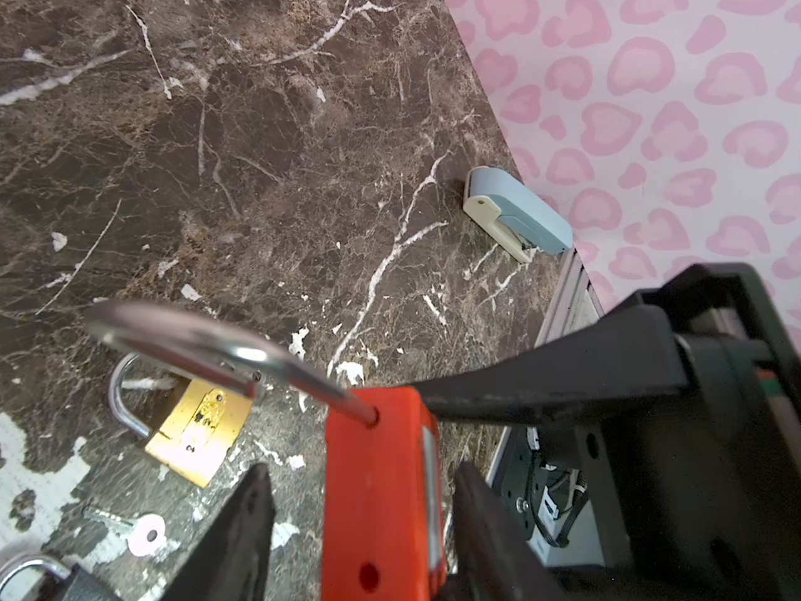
Sweeping your eyes across from the left edge, would the small key near 144,531 be seen before or after the midpoint?
Answer:
Before.
To touch the blue-and-white stapler, would the camera have to travel farther than the small key near 144,531 is from it?
Answer:
Yes.
If the image were flipped horizontally, which would be further left, the blue-and-white stapler or the brass padlock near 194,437?
Answer:
The blue-and-white stapler.
Using screen coordinates where y increases downward, is the dy needed to move a cursor from the blue-and-white stapler to the small key near 144,531 positive or negative?
Answer:
Positive.
If the small key near 144,531 were nudged slightly to the right from the camera's view, would the small key near 144,531 and the blue-and-white stapler end up further apart or closer together?
Answer:
Closer together.
Suppose scene points in front of the lens get negative z values. Which object's z is the minimum of the two, the small key near 144,531 or the blue-and-white stapler?
Answer:
The blue-and-white stapler.
